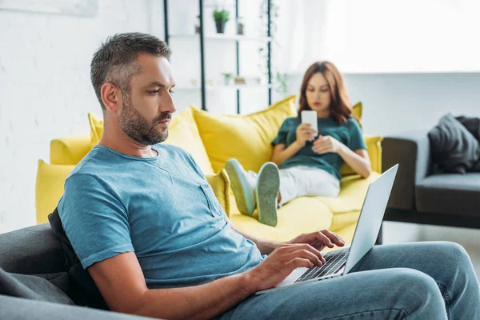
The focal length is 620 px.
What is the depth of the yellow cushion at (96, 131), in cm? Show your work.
Edges: (89, 112), (92, 146)
True span: about 12.9 cm
Span in pixels = sqrt((92 - 89)^2 + (146 - 112)^2) = 34 px
Depth = focal length * true span / span in pixels = 620 * 12.9 / 34 = 235.2 cm
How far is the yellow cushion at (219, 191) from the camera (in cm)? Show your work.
Edges: (207, 174), (229, 217)
True span: about 16.5 cm
Span in pixels = sqrt((229 - 207)^2 + (217 - 174)^2) = 48 px
Depth = focal length * true span / span in pixels = 620 * 16.5 / 48 = 213.1 cm
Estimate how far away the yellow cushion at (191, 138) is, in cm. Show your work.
Edges: (187, 108), (212, 175)
True span: about 31.3 cm
Span in pixels = sqrt((212 - 187)^2 + (175 - 108)^2) = 72 px
Depth = focal length * true span / span in pixels = 620 * 31.3 / 72 = 269.5 cm
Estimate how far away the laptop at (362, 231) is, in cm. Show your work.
Edges: (398, 164), (284, 287)
True span: about 37.9 cm
Span in pixels = sqrt((398 - 284)^2 + (287 - 164)^2) = 168 px
Depth = focal length * true span / span in pixels = 620 * 37.9 / 168 = 139.9 cm
